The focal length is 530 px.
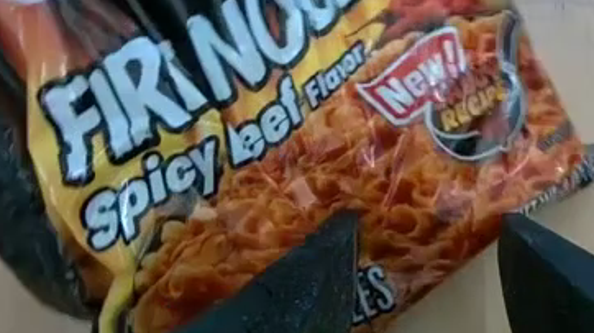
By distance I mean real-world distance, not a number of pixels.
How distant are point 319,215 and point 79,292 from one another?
46mm

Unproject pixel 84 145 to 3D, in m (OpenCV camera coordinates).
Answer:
(-0.038, -0.004, 0.103)

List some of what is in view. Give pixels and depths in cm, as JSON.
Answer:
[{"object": "dark packet", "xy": [273, 102], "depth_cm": 10.2}]

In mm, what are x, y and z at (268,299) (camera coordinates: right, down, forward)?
(-3, 17, 71)

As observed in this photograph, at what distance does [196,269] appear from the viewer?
10.3 centimetres

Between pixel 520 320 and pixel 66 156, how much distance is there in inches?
3.38

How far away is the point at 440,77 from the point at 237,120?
0.041 m

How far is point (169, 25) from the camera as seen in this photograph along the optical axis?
4.04 inches

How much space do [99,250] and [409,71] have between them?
0.068 m

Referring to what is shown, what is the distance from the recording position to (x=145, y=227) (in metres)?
0.105

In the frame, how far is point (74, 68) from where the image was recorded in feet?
0.331

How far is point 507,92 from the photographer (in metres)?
0.107

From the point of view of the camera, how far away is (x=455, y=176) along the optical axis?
0.341 feet

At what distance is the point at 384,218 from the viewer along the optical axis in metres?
0.103

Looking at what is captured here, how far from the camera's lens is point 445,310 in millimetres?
108

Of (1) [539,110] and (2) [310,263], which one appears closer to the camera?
(2) [310,263]

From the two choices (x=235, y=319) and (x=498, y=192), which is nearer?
(x=235, y=319)

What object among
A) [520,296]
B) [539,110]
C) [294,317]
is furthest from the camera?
[539,110]
